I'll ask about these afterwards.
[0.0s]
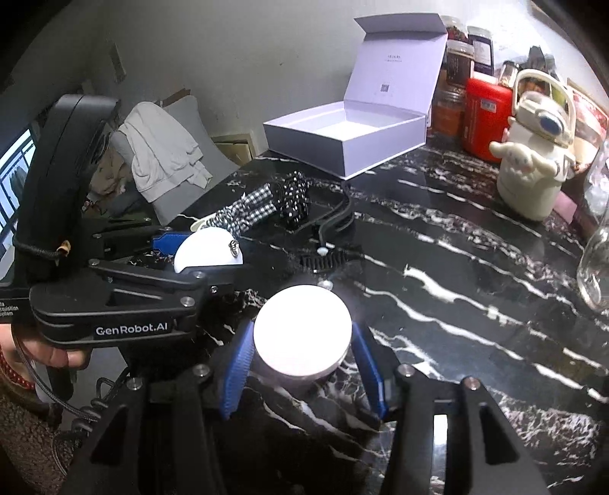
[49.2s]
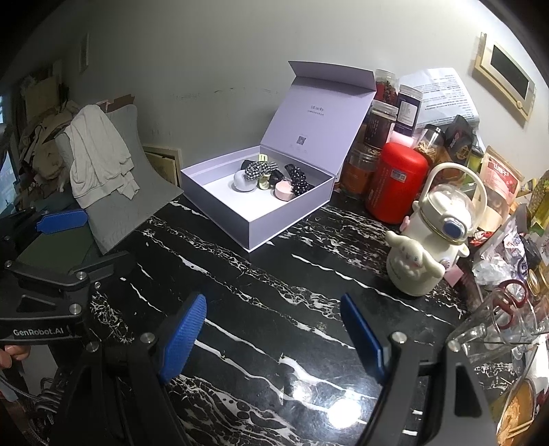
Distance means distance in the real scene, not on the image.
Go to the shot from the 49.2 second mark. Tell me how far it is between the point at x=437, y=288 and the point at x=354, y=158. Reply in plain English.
The segment joining the point at x=437, y=288 and the point at x=354, y=158 has a length of 314mm.
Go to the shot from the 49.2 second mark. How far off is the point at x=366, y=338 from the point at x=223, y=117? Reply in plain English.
The distance of the point at x=223, y=117 from the point at x=366, y=338 is about 815mm.
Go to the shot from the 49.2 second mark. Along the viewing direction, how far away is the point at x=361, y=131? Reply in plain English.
The z-distance from the camera to the point at x=361, y=131 is 393mm.
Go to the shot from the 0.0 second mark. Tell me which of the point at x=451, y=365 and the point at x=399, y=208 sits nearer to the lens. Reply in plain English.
Of the point at x=451, y=365 and the point at x=399, y=208, nearest the camera position is the point at x=451, y=365.
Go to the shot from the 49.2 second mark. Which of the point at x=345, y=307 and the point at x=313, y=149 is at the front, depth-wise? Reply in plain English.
Weighing the point at x=345, y=307 against the point at x=313, y=149 for camera distance, the nearer is the point at x=345, y=307.
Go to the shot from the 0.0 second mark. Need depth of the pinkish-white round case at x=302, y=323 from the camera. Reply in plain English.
The pinkish-white round case at x=302, y=323 has a depth from the camera of 114mm.
